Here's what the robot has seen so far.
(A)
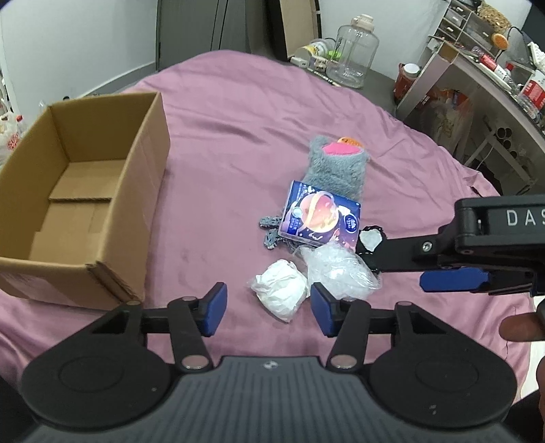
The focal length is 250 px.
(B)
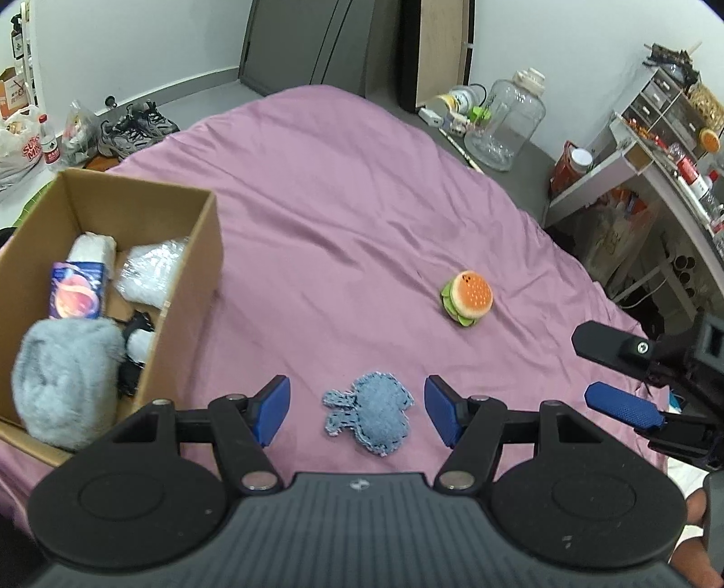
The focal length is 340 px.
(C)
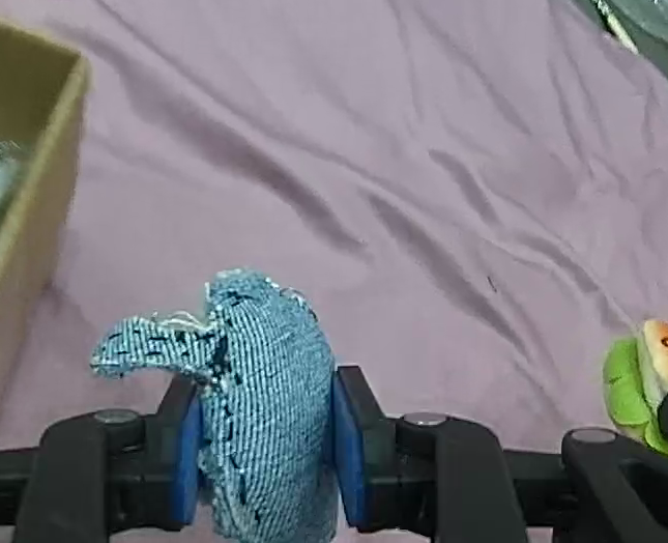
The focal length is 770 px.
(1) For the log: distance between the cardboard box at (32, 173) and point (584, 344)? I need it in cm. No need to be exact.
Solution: around 28 centimeters
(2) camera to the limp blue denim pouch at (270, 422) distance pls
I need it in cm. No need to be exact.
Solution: around 13 centimeters
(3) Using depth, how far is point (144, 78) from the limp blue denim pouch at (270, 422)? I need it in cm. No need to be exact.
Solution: around 24 centimeters
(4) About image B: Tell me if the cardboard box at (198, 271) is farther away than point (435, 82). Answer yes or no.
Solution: no
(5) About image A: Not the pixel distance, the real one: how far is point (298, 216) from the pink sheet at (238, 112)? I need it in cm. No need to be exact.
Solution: around 24 centimeters
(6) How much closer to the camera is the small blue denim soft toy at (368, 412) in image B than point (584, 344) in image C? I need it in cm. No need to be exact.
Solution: 13 centimeters
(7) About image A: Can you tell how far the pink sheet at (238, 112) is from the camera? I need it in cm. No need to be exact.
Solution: around 37 centimeters
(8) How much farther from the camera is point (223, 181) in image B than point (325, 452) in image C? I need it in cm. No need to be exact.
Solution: 20 centimeters
